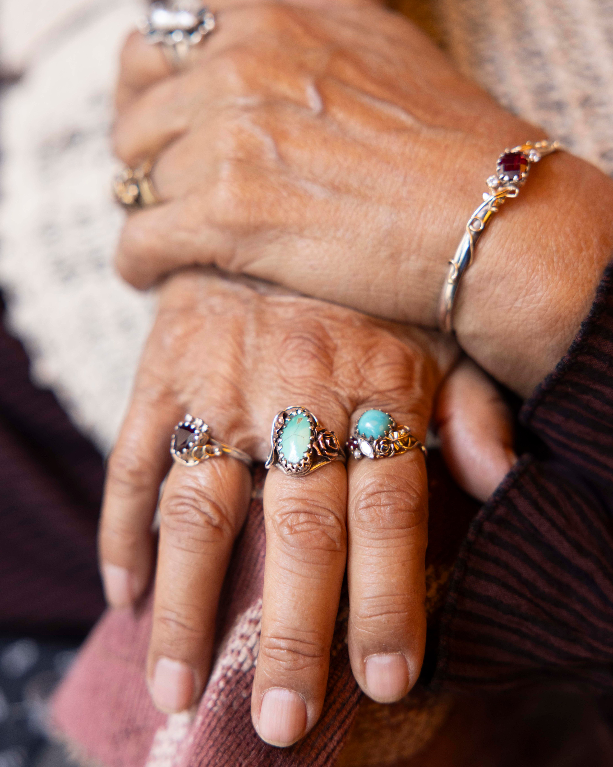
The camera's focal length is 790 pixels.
Operator: How wide do my fingers need to spread to hold the rose motif ring at (301, 443) in mm? Reply in plain English.
Robot: About 20 mm across.
Operator: Before I go further, how long is the red gemstone ring at (200, 444) in mm? Reply in plain English.
Robot: close to 23 mm
Operator: What's the 3D distance the rose motif ring at (301, 443) to the silver bracelet at (490, 205) in mm? Reply in plain English.
Robot: roughly 80 mm
